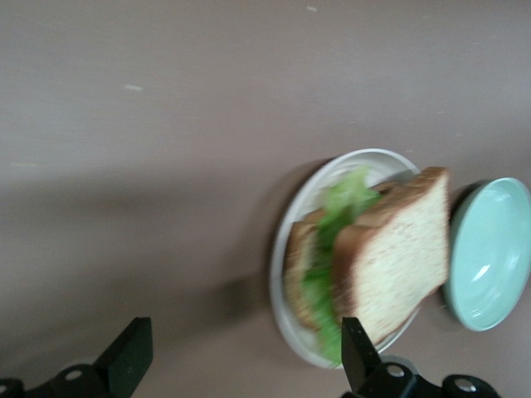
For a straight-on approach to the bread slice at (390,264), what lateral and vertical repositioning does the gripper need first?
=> Right: 104 mm / up: 7 mm
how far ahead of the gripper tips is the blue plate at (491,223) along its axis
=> 267 mm
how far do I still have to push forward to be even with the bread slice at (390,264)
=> 83 mm
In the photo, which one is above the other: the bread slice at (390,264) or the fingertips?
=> The bread slice at (390,264)
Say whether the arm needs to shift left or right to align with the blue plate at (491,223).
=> Right
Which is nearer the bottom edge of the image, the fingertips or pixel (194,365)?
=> Pixel (194,365)
